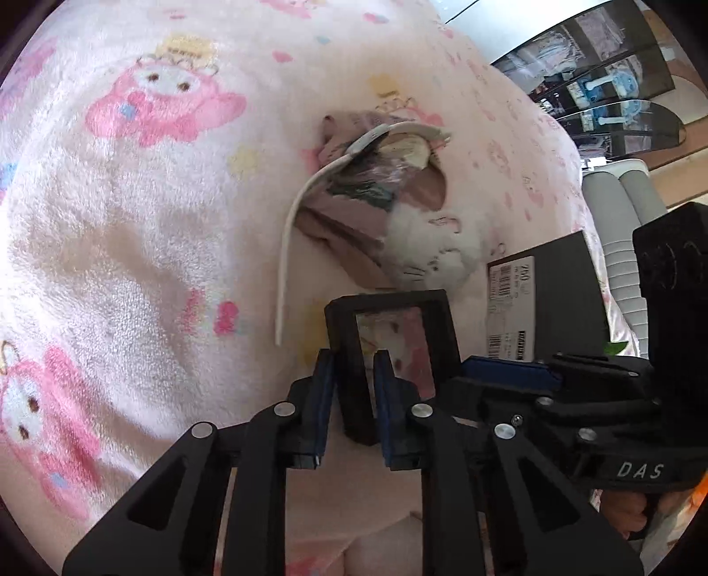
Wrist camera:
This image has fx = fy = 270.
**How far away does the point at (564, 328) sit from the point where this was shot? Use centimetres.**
around 15.6 cm

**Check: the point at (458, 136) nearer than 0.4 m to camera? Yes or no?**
yes

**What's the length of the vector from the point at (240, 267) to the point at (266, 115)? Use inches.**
around 3.5 in

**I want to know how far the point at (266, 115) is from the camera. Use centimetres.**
around 12.4 cm

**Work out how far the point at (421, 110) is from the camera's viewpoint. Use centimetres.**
around 21.7 cm

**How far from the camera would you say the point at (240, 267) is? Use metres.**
around 0.108 m

